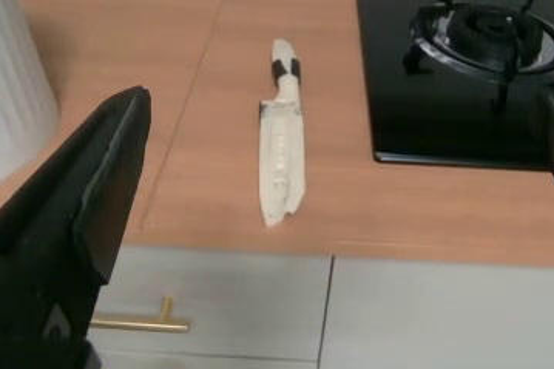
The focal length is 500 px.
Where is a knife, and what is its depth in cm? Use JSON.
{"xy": [283, 132], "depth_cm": 45.5}
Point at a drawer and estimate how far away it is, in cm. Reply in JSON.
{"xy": [266, 287], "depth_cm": 49.5}
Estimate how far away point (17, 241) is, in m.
0.078
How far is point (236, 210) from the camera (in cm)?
40.3
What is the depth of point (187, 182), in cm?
42.1
